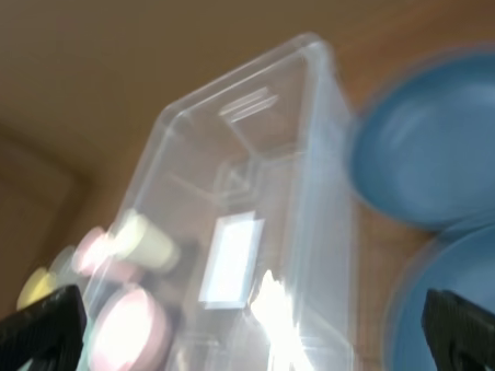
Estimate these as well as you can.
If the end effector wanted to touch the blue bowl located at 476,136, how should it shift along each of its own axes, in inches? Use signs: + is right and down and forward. [8.5, 1.7, 10.6]
